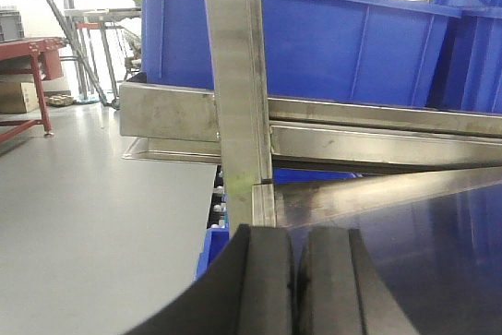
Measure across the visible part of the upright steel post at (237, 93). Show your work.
Actual size ≈ 5.8 cm
Edge pixels: (215, 96), (265, 91)
Size in the image = √((265 − 215)² + (96 − 91)²) = 50 px
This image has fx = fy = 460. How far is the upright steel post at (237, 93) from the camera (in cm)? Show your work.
Distance from the camera = focal length × actual size ÷ size in the image = 460 × 5.8 ÷ 50 = 53.4 cm
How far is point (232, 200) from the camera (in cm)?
56.6
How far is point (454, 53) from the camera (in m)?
0.710
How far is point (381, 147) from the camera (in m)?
0.581
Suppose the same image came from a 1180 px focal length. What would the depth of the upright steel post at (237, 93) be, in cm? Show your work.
Distance from the camera = focal length × actual size ÷ size in the image = 1180 × 5.8 ÷ 50 = 136.9 cm
